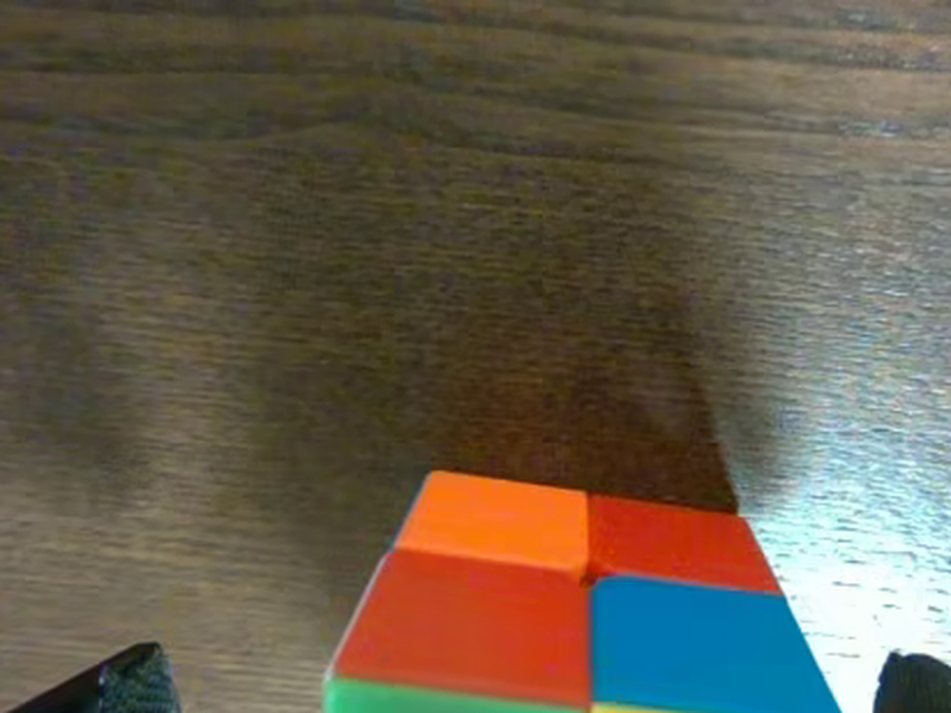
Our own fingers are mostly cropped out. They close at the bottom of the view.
Lining my fingers up with the coloured puzzle cube at (575, 681) takes a sideways move of 4 mm right.
The depth at the coloured puzzle cube at (575, 681) is 72 mm.
In the camera picture, the jaws need to travel toward the coloured puzzle cube at (575, 681) by going up.
